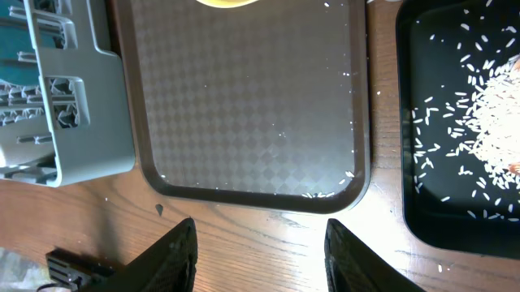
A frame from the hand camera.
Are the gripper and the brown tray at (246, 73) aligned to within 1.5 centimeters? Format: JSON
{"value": false}

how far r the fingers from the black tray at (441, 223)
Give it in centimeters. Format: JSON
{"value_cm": 19.8}

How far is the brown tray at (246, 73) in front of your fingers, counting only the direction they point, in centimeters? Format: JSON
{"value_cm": 21.5}

